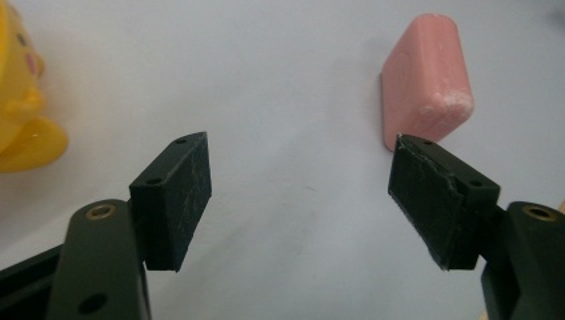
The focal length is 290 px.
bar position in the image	(427, 83)
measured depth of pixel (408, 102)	17 centimetres
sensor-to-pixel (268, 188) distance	17 centimetres
